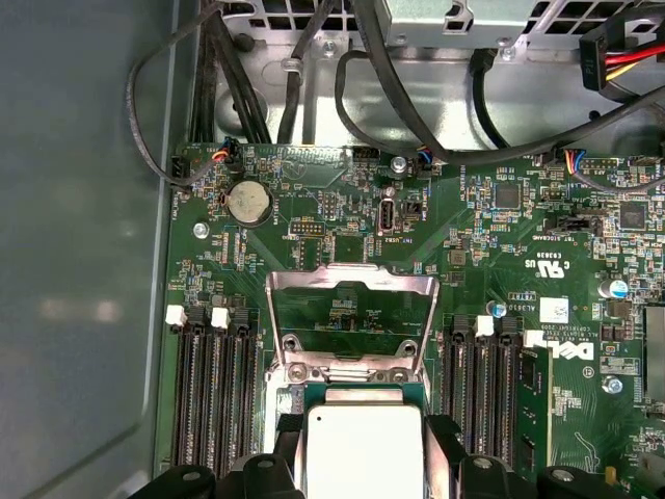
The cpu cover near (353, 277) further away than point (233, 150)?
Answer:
No.
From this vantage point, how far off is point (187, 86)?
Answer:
8.5 inches.
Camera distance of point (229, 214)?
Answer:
7.9 inches.
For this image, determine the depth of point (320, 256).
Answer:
7.8 inches.
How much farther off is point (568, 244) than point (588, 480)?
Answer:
3.7 inches.
